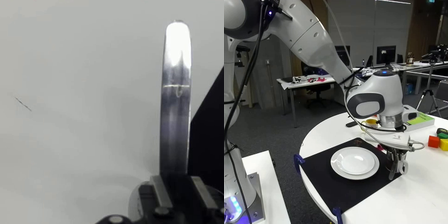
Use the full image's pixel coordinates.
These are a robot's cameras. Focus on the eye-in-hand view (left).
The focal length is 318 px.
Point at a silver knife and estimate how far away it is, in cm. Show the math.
Location: (174, 126)
Opposite edges: (173, 174), (178, 21)
Size in the image = √((178 − 173)² + (174 − 21)²) = 153 px
True size ≈ 7.7 cm
Depth = focal length × true size ÷ size in the image = 318 × 7.7 ÷ 153 = 16.0 cm
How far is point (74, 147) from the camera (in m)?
0.347
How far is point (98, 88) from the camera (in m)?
0.308
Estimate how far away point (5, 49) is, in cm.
30.4
